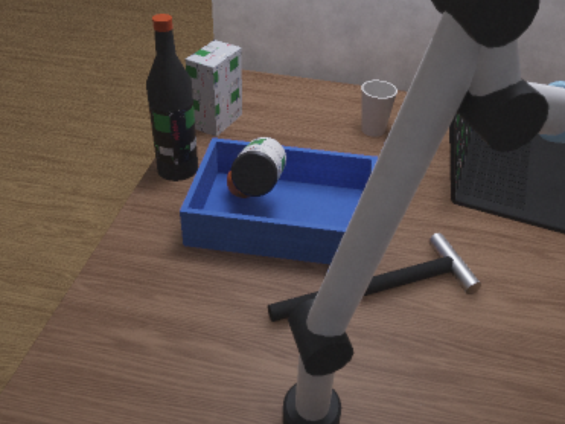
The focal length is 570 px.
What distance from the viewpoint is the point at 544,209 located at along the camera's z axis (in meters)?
1.00

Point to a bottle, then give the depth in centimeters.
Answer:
[171,107], 94.3 centimeters

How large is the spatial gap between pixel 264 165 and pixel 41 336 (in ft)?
1.26

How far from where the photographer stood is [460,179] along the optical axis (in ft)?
3.47

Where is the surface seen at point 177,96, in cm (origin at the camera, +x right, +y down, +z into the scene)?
(-17.4, -19.2, 93.4)

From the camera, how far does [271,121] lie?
1207mm

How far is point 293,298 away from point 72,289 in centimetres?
32.6

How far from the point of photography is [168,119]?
95.9 cm

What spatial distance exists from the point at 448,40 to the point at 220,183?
696 millimetres

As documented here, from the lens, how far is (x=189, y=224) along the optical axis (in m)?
0.90

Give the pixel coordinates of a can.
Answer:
[258, 167]

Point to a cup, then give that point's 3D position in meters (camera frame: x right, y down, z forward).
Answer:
(376, 107), at (0.190, -0.210, 1.118)

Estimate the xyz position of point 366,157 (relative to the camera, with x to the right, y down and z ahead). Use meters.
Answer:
(0.149, -0.097, 0.995)

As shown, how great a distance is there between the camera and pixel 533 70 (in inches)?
49.49

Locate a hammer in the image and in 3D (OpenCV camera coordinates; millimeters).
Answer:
(401, 278), at (180, 99, 861)

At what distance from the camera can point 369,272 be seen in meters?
0.53

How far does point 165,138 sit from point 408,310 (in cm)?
49.7

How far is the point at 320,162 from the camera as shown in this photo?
1014 millimetres
